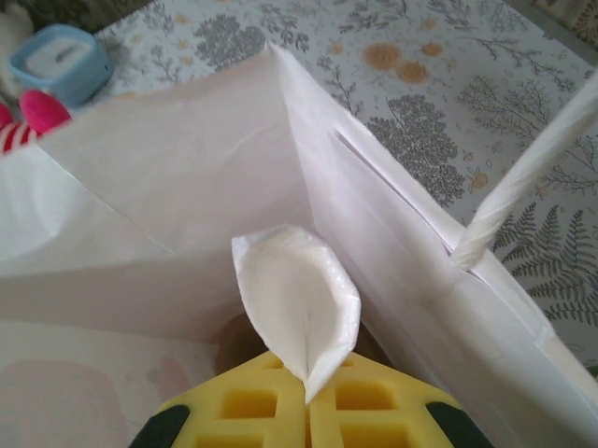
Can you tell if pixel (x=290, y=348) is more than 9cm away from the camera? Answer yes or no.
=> no
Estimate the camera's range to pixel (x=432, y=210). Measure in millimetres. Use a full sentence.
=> Measured from the camera, pixel (x=432, y=210) is 66mm away.
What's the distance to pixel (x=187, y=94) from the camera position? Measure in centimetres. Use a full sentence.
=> Seen from the camera, pixel (x=187, y=94) lies at a depth of 8.3cm.
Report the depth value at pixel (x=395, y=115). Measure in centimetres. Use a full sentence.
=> Along the camera's viewing axis, pixel (x=395, y=115) is 37.8cm out.
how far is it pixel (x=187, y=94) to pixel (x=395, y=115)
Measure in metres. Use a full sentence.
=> The actual distance between pixel (x=187, y=94) and pixel (x=395, y=115) is close to 0.330m.
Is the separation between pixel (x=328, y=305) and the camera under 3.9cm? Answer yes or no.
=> no
